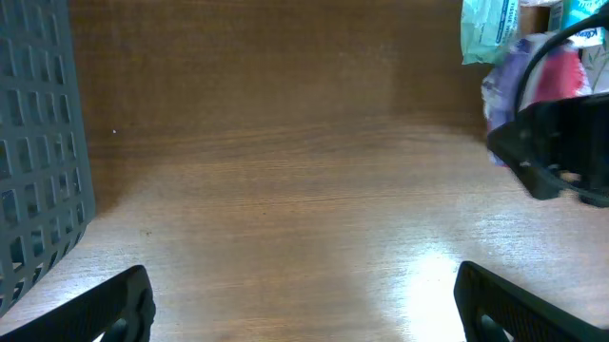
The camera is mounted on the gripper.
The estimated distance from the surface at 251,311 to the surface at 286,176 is 19 centimeters.
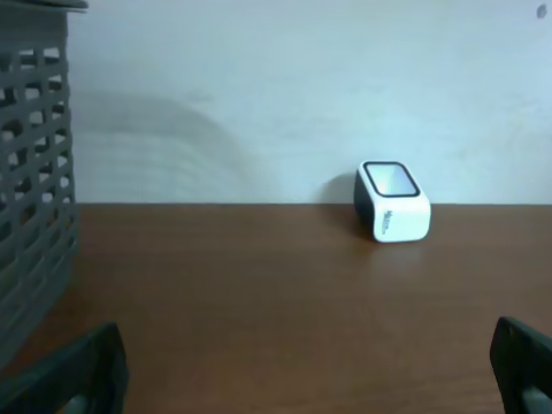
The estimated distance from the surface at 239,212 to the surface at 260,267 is 16 centimeters.
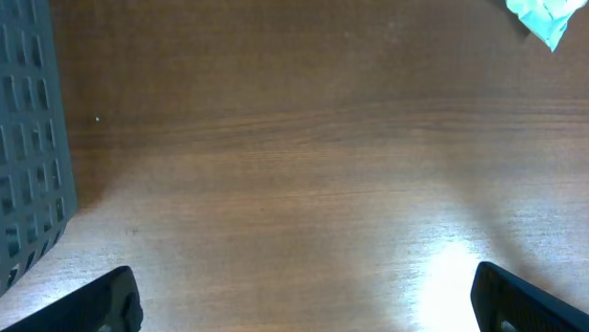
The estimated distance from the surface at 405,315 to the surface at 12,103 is 46 centimeters.
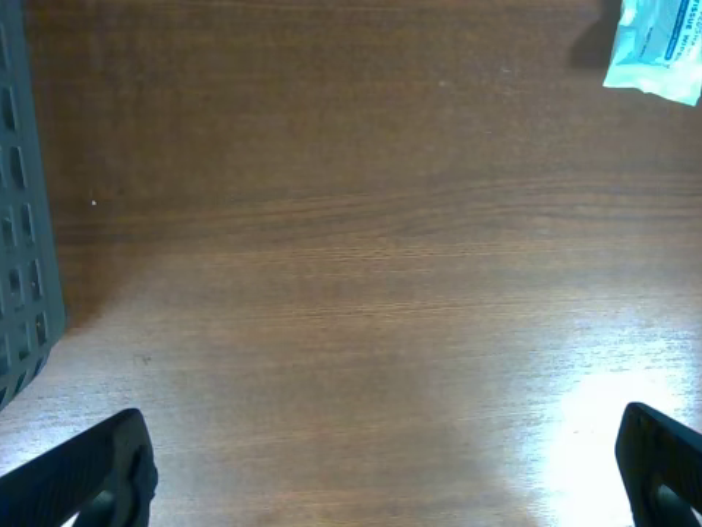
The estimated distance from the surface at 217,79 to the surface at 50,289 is 20 centimeters.
